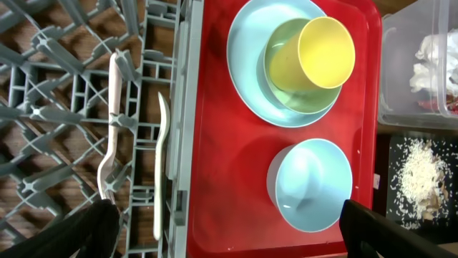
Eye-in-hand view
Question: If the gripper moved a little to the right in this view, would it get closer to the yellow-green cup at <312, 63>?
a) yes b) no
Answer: a

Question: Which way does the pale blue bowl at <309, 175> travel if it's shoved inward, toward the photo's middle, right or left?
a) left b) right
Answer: a

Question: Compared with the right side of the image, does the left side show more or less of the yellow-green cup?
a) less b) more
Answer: a

